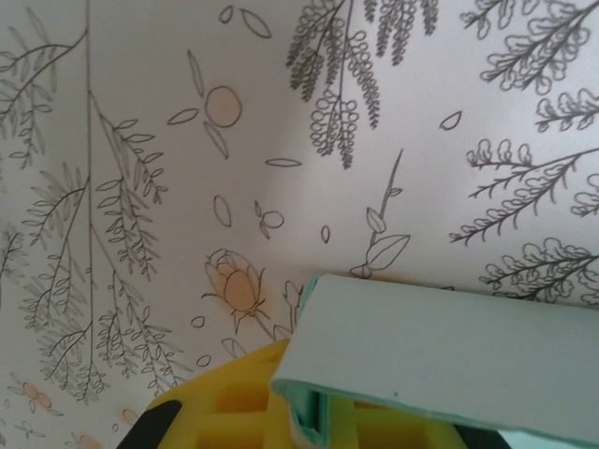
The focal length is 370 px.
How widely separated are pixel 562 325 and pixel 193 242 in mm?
87

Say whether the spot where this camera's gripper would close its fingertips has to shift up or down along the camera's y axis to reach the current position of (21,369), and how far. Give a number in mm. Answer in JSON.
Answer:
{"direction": "down", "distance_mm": 30}

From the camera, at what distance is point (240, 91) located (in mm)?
80

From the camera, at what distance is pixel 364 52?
0.069 metres

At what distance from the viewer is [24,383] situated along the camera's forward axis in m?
0.165

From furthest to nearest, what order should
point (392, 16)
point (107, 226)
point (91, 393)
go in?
point (91, 393) > point (107, 226) > point (392, 16)

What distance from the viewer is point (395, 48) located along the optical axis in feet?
0.221

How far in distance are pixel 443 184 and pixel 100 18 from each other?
0.284ft

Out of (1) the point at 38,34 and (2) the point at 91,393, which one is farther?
(2) the point at 91,393

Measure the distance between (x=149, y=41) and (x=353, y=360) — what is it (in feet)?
0.266

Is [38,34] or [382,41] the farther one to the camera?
[38,34]

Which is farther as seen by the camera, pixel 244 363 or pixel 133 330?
pixel 133 330

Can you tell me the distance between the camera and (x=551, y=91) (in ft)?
0.204

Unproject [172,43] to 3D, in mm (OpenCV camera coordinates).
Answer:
(-29, -41, 81)

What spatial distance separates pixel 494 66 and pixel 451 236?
0.109ft

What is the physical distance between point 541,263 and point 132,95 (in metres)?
0.100

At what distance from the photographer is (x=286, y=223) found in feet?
0.292

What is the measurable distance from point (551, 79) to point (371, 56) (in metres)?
0.031

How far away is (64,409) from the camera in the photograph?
0.162m

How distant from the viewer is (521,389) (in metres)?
0.058

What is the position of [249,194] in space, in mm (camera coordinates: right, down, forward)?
(-13, -8, 89)

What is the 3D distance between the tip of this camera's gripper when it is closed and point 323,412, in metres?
0.032

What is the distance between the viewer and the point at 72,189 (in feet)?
0.356

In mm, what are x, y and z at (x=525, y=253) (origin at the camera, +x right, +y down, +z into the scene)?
(45, 6, 73)

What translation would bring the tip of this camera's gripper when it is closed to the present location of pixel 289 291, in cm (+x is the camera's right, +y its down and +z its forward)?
(-0.5, -1.7, 0.3)

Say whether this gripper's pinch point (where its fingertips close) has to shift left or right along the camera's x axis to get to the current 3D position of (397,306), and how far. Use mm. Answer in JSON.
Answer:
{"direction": "right", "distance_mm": 18}

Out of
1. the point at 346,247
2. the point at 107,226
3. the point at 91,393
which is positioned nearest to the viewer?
the point at 346,247
